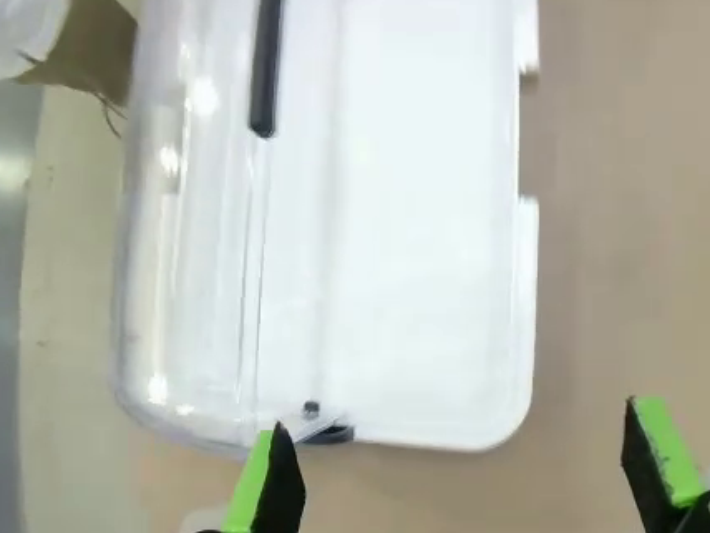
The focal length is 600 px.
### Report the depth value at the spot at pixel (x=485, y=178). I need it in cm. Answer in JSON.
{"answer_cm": 44.6}

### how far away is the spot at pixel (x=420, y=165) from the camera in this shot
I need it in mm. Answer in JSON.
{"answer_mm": 458}

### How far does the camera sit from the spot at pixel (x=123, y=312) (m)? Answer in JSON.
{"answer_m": 0.343}

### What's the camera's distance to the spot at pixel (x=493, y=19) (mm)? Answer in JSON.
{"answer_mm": 447}

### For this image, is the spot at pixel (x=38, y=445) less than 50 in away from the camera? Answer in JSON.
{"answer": false}

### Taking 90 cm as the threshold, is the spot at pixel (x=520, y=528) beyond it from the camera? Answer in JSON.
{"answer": false}

